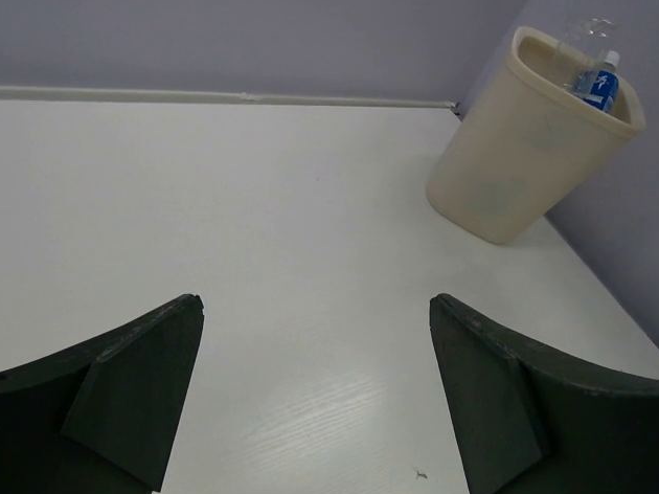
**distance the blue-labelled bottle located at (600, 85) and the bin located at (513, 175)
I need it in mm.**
My estimate is 165 mm.

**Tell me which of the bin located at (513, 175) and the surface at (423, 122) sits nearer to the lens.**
It looks like the bin located at (513, 175) is nearer.

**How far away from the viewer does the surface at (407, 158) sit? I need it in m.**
I'd say 0.76 m.

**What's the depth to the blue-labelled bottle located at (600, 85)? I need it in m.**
The blue-labelled bottle located at (600, 85) sits about 0.56 m away.

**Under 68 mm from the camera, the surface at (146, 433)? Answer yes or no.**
no

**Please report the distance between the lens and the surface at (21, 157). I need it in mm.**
Roughly 496 mm.

